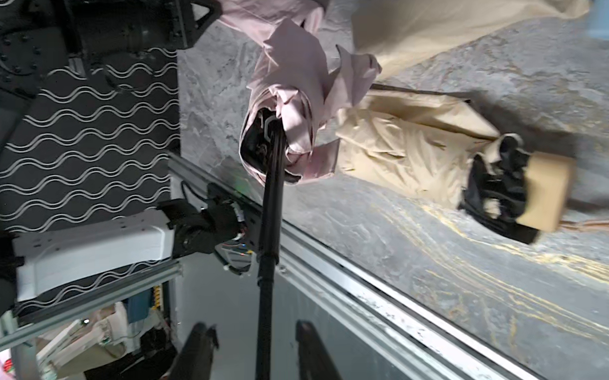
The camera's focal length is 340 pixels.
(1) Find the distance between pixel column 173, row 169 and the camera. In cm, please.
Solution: 78.8 cm or so.
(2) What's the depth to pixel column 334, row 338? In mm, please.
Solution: The camera is 505 mm from pixel column 334, row 338.
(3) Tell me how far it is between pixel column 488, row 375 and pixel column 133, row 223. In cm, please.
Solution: Around 45.1 cm.
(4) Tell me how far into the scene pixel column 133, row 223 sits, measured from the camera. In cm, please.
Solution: 47.1 cm.
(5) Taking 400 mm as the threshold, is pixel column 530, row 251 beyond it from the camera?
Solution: No.
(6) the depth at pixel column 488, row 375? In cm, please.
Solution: I'd say 36.5 cm.
